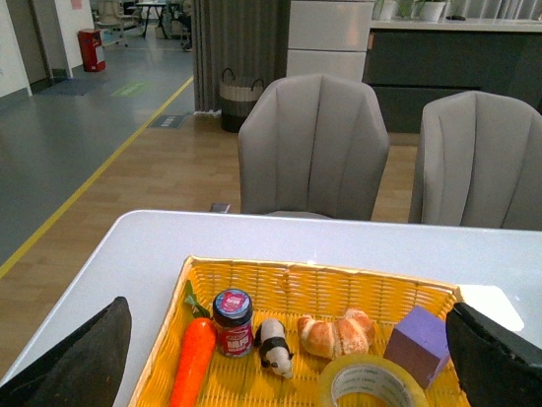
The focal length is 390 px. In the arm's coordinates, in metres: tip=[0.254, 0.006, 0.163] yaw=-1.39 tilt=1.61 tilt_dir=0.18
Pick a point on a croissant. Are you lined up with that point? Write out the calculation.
Croissant: at (346, 336)
Spot straight below the gripper: below the image
Gap right in the image: about 0.117 m
Gap up in the image: about 0.272 m
Image right, in the arm's axes = (cos(yaw), sin(yaw)) = (cos(-1.39), sin(-1.39)) = (0.180, -0.984)
Image up, in the arm's axes = (-sin(yaw), cos(yaw)) = (0.984, 0.180)
Move = gap right * image right + gap up * image up = 0.117 * (0.180, -0.984) + 0.272 * (0.984, 0.180) = (0.289, -0.066) m
Target = tip + move = (0.254, 0.006) + (0.289, -0.066) = (0.543, -0.060) m
Length of the move = sqrt(0.289^2 + (-0.066)^2) = 0.296 m
Lined up (within 0.02 m)? 0.296 >= 0.02, so no
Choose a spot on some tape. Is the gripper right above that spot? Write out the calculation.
Tape: at (374, 375)
Spot straight below the gripper: below the image
Gap right in the image: about 0.141 m
Gap up in the image: about 0.227 m
Image right, in the arm's axes = (cos(yaw), sin(yaw)) = (cos(-1.39), sin(-1.39)) = (0.180, -0.984)
Image up, in the arm's axes = (-sin(yaw), cos(yaw)) = (0.984, 0.180)
Move = gap right * image right + gap up * image up = 0.141 * (0.180, -0.984) + 0.227 * (0.984, 0.180) = (0.249, -0.098) m
Target = tip + move = (0.254, 0.006) + (0.249, -0.098) = (0.503, -0.092) m
Length of the move = sqrt(0.249^2 + (-0.098)^2) = 0.268 m
Lined up (within 0.02 m)? 0.268 >= 0.02, so no
